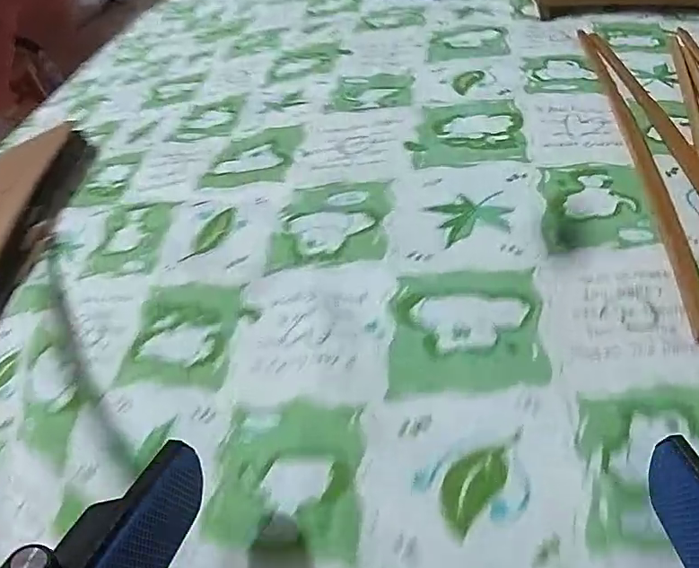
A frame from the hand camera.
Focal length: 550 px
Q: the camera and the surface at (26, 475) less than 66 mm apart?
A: No.
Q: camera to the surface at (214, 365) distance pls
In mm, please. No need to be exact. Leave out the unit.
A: 166
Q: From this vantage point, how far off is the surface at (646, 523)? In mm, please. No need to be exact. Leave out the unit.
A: 101
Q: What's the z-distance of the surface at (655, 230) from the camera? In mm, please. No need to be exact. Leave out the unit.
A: 158
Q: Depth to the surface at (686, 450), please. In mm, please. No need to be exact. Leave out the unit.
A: 90
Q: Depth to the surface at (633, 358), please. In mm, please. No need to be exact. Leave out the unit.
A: 131
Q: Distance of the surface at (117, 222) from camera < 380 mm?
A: Yes.
